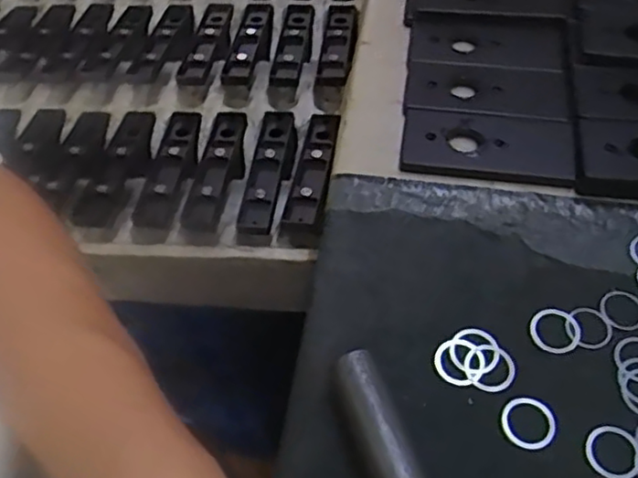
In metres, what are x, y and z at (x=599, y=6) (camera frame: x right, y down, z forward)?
(0.196, -0.162, 0.461)

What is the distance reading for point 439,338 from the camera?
1.144 feet

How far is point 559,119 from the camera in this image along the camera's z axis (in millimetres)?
418

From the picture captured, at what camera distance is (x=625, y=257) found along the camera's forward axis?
37.3 cm

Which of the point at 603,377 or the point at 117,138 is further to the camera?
the point at 117,138

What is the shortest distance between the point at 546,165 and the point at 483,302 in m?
0.101

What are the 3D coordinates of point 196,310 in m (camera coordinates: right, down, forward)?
(-0.113, 0.066, 0.610)

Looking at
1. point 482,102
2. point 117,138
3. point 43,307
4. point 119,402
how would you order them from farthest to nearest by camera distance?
point 117,138
point 482,102
point 43,307
point 119,402

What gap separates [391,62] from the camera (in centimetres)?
47.4

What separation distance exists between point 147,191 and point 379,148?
0.260 meters

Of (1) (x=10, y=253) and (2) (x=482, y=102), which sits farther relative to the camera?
(2) (x=482, y=102)

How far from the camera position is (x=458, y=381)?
0.335 m

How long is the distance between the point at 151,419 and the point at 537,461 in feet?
0.594

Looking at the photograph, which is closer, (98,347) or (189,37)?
(98,347)

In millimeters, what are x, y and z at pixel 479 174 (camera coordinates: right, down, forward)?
(99, -40, 408)

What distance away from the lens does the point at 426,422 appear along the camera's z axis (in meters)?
0.320

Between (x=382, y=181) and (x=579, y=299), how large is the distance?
0.134m

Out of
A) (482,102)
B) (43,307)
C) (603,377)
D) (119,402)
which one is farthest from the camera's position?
(482,102)

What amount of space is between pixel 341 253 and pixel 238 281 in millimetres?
213

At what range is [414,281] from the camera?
370 mm

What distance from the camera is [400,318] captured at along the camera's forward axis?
1.176 feet

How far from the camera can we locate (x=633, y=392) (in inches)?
12.90

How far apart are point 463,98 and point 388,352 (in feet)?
0.627
